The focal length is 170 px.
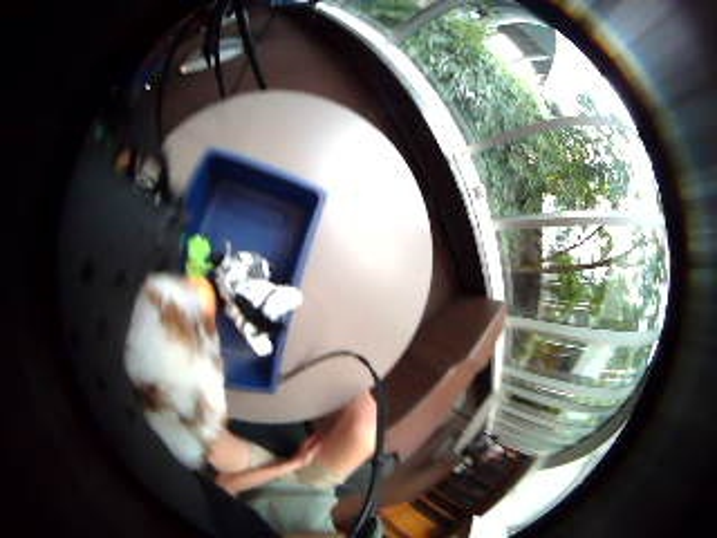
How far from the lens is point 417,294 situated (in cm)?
51.3

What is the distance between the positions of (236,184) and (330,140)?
267 millimetres

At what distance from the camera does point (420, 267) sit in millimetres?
522

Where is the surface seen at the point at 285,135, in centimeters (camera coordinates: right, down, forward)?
(-19.7, -31.1, 33.9)

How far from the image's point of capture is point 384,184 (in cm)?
46.6

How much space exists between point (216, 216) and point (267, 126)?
260mm

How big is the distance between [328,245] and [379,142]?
0.364 m

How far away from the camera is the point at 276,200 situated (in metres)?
0.324

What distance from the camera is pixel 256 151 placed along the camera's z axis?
31.1cm

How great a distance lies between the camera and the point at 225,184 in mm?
274

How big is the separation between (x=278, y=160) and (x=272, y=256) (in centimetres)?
23.1

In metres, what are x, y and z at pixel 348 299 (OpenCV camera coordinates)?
(-0.039, 0.101, 0.417)

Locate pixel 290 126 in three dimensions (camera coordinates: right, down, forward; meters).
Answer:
(-0.191, -0.345, 0.343)

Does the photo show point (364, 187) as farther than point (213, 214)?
Yes

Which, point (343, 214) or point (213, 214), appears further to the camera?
point (343, 214)

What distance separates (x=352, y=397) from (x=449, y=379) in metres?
0.595

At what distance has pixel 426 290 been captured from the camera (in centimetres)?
53.4

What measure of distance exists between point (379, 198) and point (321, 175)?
17.0 centimetres

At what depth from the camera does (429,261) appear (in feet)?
1.780

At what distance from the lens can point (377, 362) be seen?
44.7 centimetres
